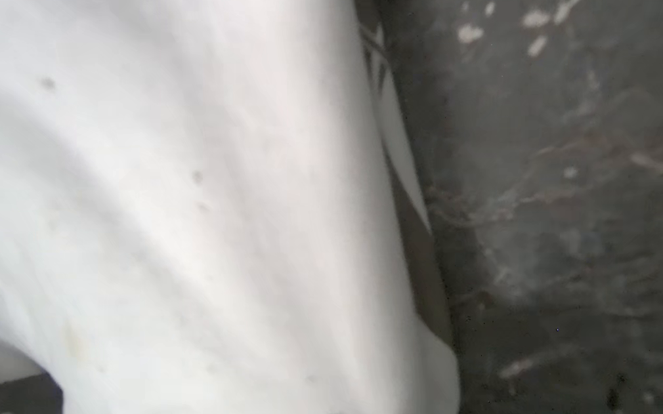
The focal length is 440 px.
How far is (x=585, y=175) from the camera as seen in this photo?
5.9cm

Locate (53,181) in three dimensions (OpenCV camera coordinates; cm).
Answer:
(-5.1, -0.5, 9.4)

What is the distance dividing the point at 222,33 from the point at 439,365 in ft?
0.211

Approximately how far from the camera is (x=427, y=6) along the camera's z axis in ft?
0.222

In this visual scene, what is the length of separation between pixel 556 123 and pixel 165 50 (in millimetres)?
58

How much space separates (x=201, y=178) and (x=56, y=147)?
0.104 feet

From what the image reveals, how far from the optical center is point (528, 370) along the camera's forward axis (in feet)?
0.239

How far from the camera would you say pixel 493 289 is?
0.074 meters

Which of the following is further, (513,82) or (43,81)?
(43,81)

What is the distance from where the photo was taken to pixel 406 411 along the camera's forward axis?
0.078 meters

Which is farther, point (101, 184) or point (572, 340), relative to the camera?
point (101, 184)

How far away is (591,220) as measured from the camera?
0.196 feet

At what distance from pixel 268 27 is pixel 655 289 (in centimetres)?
6.7

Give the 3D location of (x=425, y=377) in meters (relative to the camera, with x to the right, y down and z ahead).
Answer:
(0.017, 0.029, 0.079)

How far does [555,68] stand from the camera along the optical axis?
0.058m

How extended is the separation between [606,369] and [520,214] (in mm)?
27

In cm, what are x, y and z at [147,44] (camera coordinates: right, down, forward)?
(-2.6, -2.2, 7.1)

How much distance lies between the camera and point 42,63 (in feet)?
0.272

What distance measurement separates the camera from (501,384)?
7.7 centimetres

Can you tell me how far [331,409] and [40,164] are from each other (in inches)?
2.86

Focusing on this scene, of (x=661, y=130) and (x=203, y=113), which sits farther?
(x=203, y=113)
